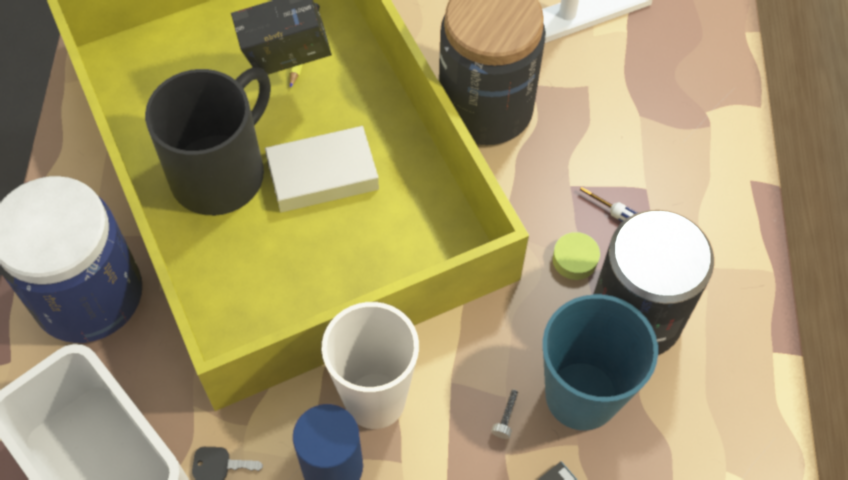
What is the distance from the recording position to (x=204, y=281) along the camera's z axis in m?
0.89

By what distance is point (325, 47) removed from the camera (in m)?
0.90

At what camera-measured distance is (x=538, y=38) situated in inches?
33.81

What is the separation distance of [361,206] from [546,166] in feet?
0.53

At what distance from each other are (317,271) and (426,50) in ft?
0.79

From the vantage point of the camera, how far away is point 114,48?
3.274 feet

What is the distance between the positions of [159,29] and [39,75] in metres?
0.97

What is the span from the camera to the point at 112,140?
0.87 m

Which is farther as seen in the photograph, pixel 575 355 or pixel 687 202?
pixel 687 202

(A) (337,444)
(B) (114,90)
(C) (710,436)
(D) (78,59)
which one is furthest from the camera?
(B) (114,90)

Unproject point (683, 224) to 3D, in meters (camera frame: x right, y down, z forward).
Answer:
(0.184, -0.011, 0.794)

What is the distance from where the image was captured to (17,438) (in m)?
0.79

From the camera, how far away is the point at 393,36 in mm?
943

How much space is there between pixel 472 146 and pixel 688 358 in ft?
0.77

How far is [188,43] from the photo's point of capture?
3.285ft

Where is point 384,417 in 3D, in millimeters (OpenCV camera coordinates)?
(-29, 128, 808)

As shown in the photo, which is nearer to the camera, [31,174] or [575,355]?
[575,355]

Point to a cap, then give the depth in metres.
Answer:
(576, 256), 0.891 metres
